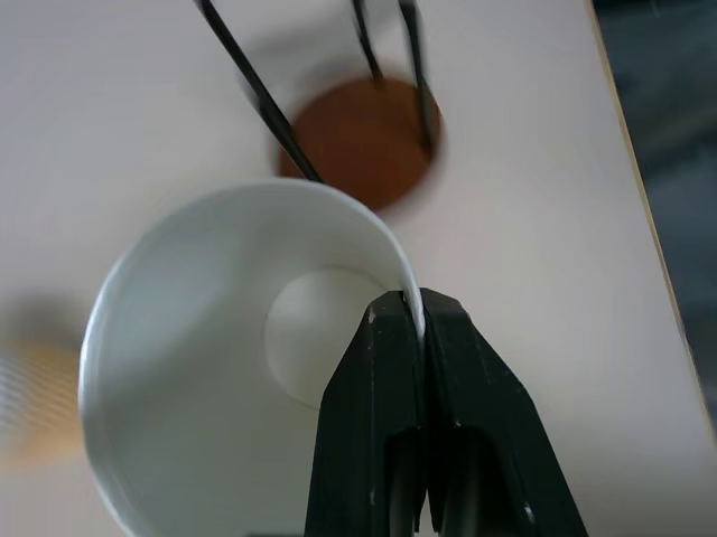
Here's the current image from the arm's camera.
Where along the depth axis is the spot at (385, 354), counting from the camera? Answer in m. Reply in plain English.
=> Its depth is about 0.069 meters.
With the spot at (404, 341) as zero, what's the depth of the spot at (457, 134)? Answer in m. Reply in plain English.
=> 0.179 meters farther.
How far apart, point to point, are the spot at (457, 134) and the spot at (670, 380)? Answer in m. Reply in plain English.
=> Approximately 0.163 meters.
